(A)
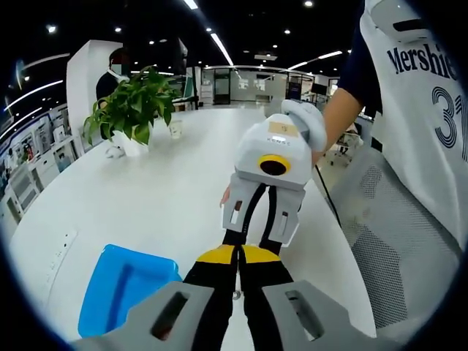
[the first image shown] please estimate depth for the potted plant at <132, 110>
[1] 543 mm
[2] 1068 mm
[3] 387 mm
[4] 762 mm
3
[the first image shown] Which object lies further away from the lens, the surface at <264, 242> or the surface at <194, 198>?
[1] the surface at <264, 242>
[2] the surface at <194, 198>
2
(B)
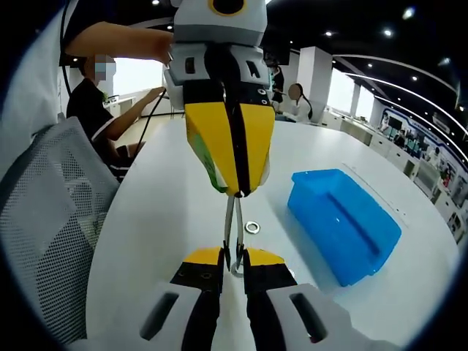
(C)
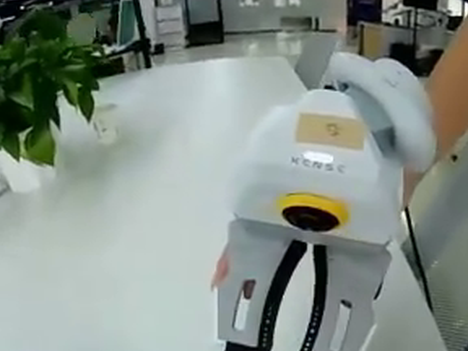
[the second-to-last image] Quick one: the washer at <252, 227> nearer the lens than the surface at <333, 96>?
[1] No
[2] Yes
2
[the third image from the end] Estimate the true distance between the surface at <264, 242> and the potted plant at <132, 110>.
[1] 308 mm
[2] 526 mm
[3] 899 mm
2
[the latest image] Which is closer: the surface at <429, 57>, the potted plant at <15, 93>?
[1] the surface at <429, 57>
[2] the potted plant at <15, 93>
2
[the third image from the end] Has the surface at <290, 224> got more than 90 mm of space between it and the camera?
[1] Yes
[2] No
1
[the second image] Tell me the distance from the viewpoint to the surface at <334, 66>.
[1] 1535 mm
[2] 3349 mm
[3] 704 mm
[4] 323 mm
2
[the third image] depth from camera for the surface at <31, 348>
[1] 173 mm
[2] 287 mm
2
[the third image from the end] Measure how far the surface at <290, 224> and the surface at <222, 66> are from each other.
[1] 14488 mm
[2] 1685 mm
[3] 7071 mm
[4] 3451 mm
3
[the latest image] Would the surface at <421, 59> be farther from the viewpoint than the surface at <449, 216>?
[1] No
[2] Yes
2
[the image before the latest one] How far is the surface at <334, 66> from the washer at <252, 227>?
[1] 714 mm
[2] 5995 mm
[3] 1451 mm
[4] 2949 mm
2
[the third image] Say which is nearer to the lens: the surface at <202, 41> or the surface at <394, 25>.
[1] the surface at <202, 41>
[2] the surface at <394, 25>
2
